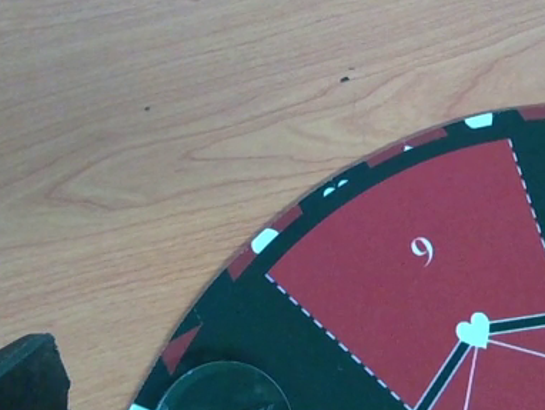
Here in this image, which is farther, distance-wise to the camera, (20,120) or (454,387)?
(20,120)

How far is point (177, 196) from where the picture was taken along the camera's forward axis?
278mm

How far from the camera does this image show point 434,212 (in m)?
0.270

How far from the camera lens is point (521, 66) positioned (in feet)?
0.959

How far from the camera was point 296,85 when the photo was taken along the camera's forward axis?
0.293m

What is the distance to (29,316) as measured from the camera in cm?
26.5

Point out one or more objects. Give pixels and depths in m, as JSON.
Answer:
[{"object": "round red-and-black mat", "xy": [435, 249], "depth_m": 0.265}]

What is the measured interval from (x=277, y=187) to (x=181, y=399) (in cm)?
10.4

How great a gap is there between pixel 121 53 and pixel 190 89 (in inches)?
1.71

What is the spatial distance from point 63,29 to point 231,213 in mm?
141

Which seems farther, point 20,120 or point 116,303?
point 20,120

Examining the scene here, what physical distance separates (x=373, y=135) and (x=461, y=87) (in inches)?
2.23

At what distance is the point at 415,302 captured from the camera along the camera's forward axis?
258 mm

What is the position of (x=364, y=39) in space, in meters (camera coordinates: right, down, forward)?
(0.051, -0.091, 0.300)

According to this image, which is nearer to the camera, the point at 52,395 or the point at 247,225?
the point at 52,395

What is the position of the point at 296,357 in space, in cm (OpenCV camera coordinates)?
(1.1, 6.8, 25.3)

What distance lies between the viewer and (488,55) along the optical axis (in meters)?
0.295

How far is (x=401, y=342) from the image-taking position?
25.3 cm
